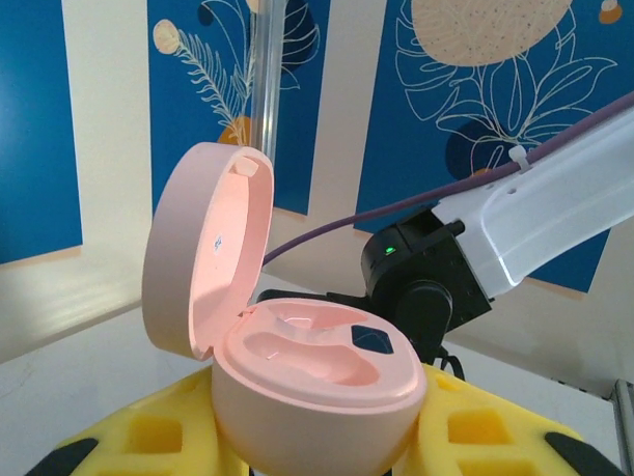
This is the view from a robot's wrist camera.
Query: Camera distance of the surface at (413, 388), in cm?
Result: 6.7 centimeters
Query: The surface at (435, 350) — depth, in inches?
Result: 9.3 inches
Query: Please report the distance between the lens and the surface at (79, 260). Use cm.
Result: 60.7 centimeters
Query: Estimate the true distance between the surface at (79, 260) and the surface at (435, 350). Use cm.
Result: 56.6 centimeters
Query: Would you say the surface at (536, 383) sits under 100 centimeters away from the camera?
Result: yes
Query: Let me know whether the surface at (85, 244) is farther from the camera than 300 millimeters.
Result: yes
